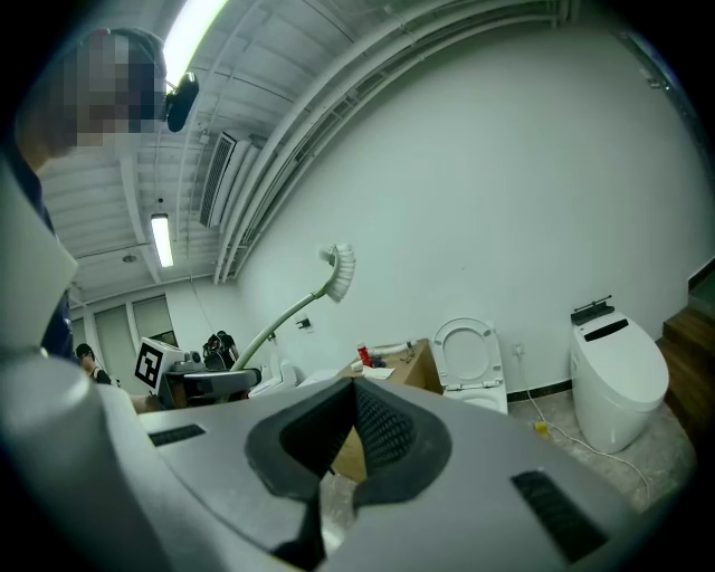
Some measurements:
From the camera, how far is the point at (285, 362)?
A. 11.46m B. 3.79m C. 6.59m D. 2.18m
D. 2.18m
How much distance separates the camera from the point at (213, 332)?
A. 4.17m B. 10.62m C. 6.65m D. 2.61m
D. 2.61m
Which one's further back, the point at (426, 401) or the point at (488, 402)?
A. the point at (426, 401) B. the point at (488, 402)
B. the point at (488, 402)
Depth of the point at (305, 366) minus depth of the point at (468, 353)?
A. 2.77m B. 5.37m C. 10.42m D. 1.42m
D. 1.42m
